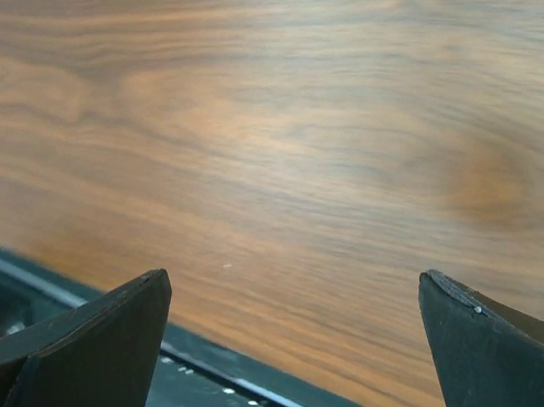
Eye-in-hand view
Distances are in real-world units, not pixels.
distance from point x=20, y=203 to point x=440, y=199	40 cm
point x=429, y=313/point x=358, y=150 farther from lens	point x=358, y=150
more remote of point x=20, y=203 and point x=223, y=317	point x=20, y=203
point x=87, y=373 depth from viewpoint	9 cm
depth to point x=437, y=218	24 cm
